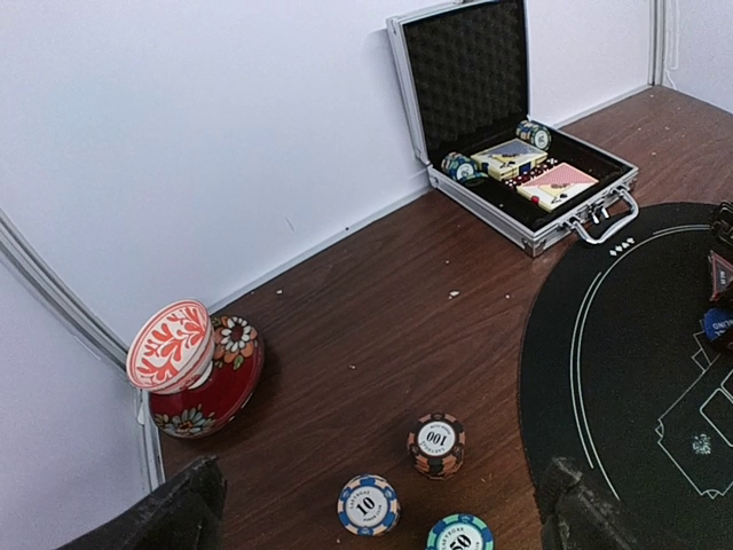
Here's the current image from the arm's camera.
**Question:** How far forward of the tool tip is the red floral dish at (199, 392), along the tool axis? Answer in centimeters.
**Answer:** 23.5 centimeters.

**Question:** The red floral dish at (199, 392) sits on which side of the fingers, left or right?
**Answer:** Left.

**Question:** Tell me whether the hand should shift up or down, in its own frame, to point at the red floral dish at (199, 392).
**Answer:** Down.

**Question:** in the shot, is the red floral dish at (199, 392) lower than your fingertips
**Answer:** No.

